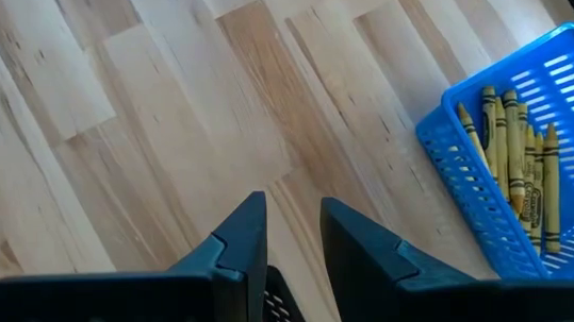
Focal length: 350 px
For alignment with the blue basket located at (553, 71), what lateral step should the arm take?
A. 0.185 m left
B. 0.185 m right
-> B
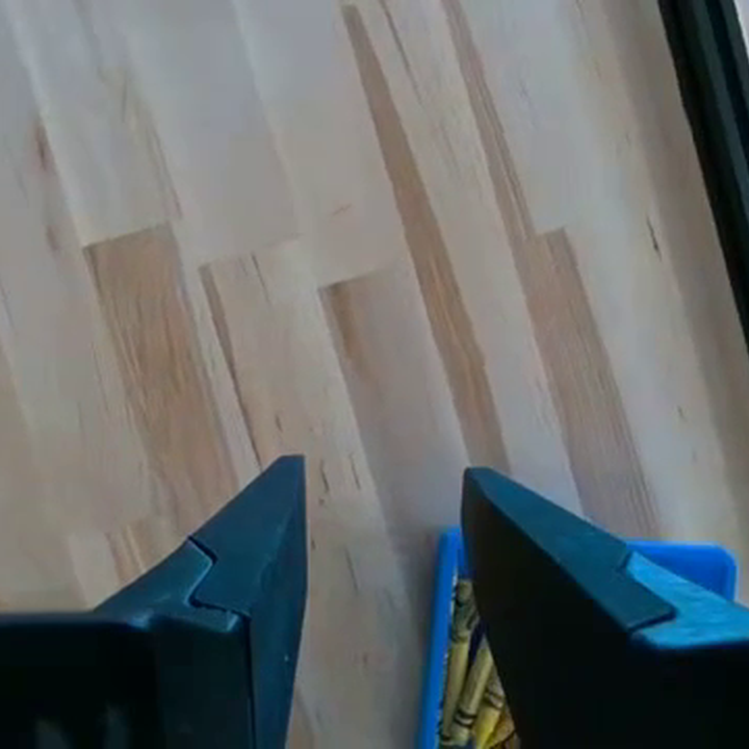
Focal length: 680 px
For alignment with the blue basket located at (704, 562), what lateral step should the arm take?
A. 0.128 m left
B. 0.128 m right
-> B
